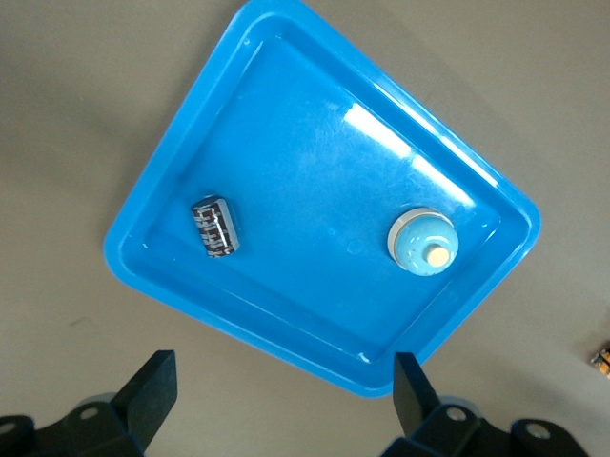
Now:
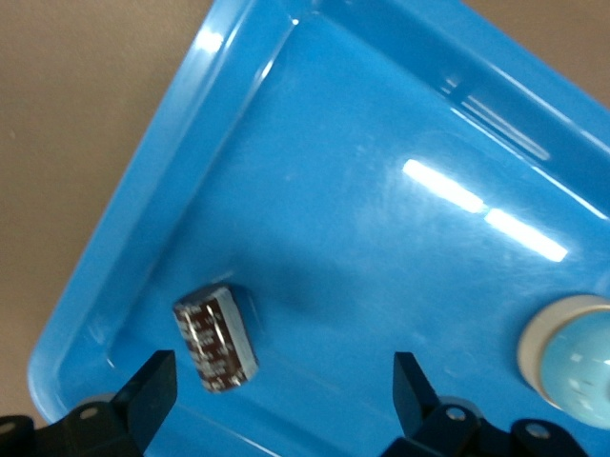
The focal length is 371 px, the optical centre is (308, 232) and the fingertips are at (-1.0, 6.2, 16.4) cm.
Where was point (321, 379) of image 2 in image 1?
[276, 255]
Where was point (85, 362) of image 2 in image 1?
[133, 243]
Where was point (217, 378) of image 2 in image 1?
[218, 249]
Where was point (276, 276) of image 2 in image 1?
[251, 193]
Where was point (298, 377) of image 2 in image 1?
[262, 253]
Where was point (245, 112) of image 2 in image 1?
[234, 92]
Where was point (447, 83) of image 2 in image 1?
[348, 83]
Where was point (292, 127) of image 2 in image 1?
[261, 103]
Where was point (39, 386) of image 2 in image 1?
[109, 255]
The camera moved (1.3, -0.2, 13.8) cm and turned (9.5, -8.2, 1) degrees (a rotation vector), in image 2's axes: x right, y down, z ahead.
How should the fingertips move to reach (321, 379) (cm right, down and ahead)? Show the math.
Same point in image 1: (276, 255)
Lens distortion: small
Corrected for the turn = (276, 255) rotated by (-9.5, 8.2, -1) degrees = (330, 318)
Parallax in y = 318 - 379 = -61 px
Pixels from centre = 318 - 232 = 86 px
Depth = (focal length * move down - pixels from centre * move ahead) / parallax = (371 * (-0.2) - 86 * 13.8) / (-61) = (-74.2 - 1186.8) / (-61) = -1261 / (-61) = 20.7 cm
Right of the camera = (x - centre x) * depth / focal length = (321 - 308) * 20.7 / 371 = 0.7 cm
Down from the camera = (y - centre y) * depth / focal length = (379 - 232) * 20.7 / 371 = 8.2 cm
Offset = (right, down, depth) - fingertips = (0.7, 8.2, 20.7) - (-1.0, 6.2, 16.4) = (1.7, 2.0, 4.3) cm
Between the fingers? no
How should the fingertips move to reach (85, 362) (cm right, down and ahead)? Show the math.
Same point in image 1: (133, 243)
Lens distortion: small
Corrected for the turn = (133, 243) rotated by (-9.5, 8.2, -1) degrees = (192, 306)
Parallax in x = 192 - 85 = 107 px
Pixels from centre = 192 - 308 = -116 px
Depth = (focal length * move right - pixels from centre * move ahead) / parallax = (371 * 1.3 - (-116) * 13.8) / 107 = (482.3 - (-1600.8)) / 107 = 2083.1 / 107 = 19.5 cm
Right of the camera: about -11.9 cm
Down from the camera: about 6.9 cm
Offset = (right, down, depth) - fingertips = (-11.9, 6.9, 19.5) - (-1.0, 6.2, 16.4) = (-10.9, 0.7, 3.1) cm
Between the fingers? no
